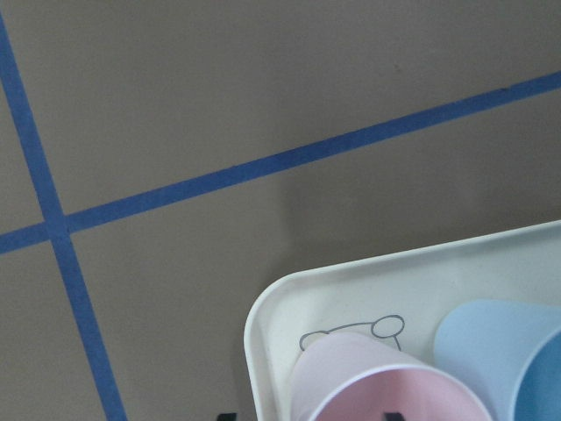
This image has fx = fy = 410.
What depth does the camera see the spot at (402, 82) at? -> About 23.5 cm.
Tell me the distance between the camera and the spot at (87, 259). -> About 21.4 cm.
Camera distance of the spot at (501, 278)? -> About 23.6 cm.
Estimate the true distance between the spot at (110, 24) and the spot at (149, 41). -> About 2.2 cm.
